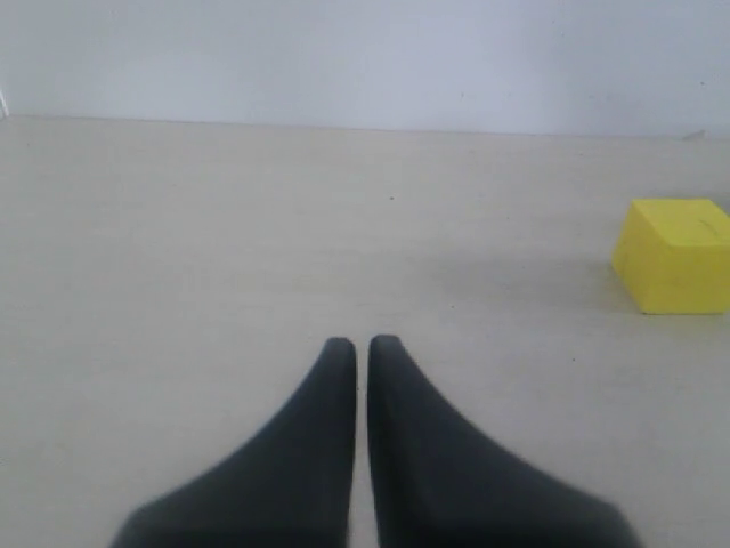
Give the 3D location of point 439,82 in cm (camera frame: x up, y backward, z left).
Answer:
(18.5, -63.0, -8.6)

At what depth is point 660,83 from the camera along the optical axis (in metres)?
0.62

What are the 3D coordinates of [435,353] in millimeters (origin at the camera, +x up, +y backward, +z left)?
(-67, -361, -46)

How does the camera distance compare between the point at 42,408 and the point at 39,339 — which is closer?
the point at 42,408

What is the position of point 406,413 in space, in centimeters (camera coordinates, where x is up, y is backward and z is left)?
(-2.4, -8.3, -0.6)

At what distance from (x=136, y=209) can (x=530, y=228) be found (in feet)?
1.13

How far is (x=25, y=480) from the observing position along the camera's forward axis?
27.8 centimetres

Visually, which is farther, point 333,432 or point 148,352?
point 148,352

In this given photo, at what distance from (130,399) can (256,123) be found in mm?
416

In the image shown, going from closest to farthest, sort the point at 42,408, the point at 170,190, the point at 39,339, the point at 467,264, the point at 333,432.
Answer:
1. the point at 333,432
2. the point at 42,408
3. the point at 39,339
4. the point at 467,264
5. the point at 170,190

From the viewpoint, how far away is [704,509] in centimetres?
27.8

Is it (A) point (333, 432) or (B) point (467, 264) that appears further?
(B) point (467, 264)

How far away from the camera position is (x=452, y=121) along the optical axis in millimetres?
658

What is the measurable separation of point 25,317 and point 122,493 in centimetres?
16.2

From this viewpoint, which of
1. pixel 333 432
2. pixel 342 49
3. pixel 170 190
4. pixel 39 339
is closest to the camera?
pixel 333 432

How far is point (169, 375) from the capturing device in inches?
13.28

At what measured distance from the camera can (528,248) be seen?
46.9cm

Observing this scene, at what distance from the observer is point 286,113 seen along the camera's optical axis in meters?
0.66

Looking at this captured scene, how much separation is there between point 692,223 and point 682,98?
1.023 ft

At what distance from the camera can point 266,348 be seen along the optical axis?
0.36 meters

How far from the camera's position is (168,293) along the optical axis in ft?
1.31

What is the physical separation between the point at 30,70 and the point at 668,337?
69.0 cm

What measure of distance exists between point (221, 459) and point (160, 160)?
0.37 m
